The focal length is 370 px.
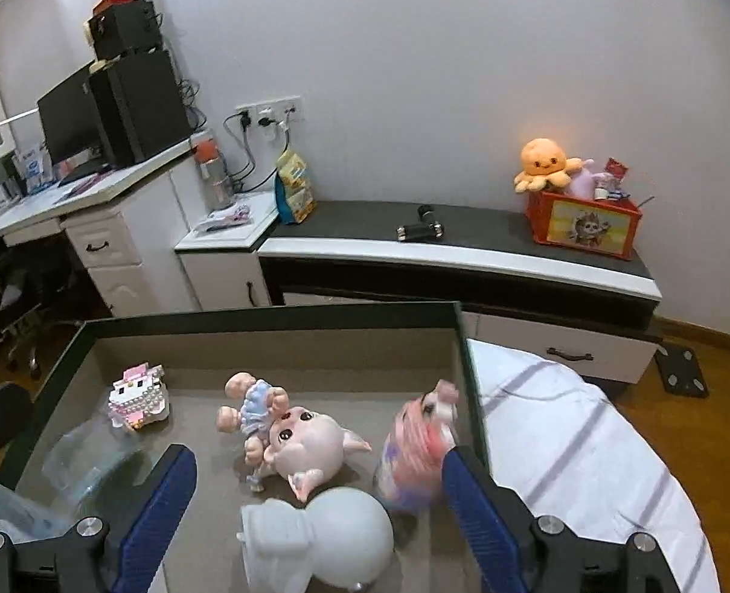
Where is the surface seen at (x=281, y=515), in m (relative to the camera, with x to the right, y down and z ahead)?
(-0.031, 0.083, 0.122)

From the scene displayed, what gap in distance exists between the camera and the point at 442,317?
22.0 cm

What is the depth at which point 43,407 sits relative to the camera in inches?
6.95

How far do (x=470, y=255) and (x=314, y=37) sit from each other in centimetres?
81.1

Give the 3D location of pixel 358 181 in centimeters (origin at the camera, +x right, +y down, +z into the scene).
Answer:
(-1.5, -39.4, 123.6)

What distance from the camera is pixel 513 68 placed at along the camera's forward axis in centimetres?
88.8

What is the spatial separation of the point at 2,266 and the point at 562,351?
2203mm

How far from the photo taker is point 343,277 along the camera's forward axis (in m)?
1.045

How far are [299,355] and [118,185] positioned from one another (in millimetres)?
937

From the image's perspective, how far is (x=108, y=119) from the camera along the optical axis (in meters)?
0.866

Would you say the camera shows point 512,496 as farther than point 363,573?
No

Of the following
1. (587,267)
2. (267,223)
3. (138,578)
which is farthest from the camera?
(267,223)

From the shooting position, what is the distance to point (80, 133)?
109.2cm

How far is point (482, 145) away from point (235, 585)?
1.196m

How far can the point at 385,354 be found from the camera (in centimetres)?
23.4

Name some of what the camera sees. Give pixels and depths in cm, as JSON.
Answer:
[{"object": "white-pink brick cat", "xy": [139, 395], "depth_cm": 20.5}, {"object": "white round toy", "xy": [324, 534], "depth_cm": 12.4}, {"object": "striped white bedcover", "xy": [583, 446], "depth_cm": 18.6}, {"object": "pink pig", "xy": [310, 446], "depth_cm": 16.4}, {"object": "doll", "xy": [252, 407], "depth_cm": 18.5}, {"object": "dark box", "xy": [264, 316], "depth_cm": 22.9}]

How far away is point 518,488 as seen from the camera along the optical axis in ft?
0.567

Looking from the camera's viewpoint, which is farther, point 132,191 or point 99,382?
point 132,191
